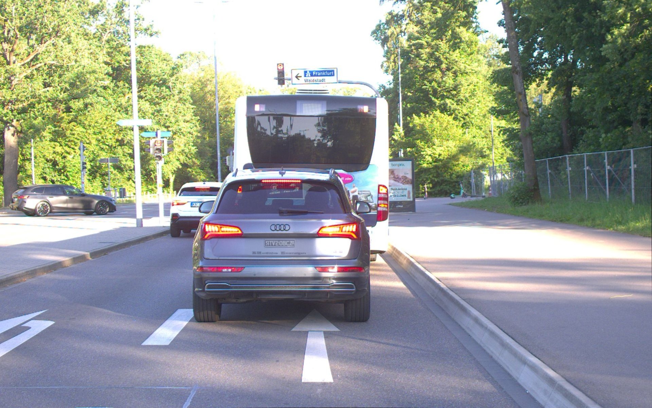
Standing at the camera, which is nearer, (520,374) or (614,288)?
(520,374)

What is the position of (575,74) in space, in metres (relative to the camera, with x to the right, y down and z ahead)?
(11.48, -5.69, 53.08)

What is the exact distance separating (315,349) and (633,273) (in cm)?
671

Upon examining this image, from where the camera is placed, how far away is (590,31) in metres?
46.1

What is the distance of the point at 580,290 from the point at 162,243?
53.5 feet

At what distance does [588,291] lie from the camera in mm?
13622

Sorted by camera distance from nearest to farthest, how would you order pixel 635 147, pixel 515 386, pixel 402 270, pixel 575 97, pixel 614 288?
1. pixel 515 386
2. pixel 614 288
3. pixel 402 270
4. pixel 635 147
5. pixel 575 97

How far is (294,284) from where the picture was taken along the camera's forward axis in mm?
11550

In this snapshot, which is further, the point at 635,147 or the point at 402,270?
the point at 635,147

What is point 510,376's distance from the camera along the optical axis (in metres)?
9.10

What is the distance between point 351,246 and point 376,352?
1644 mm

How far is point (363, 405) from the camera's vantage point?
7930 millimetres

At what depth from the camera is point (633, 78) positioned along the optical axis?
41.6 metres

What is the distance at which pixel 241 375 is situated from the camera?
9.12 meters

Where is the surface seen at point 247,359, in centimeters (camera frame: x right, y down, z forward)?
(-65, 135, 995)

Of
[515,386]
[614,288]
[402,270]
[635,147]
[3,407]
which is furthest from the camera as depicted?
[635,147]

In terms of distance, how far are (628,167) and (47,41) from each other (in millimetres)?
45143

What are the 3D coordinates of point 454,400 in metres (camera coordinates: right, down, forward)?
(0.92, 1.40, 8.21)

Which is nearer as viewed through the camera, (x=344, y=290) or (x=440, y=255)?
(x=344, y=290)

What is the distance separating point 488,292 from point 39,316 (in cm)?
520

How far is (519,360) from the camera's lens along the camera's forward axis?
9347 mm

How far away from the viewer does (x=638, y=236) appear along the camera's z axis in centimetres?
2376

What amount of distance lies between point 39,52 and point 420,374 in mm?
74015
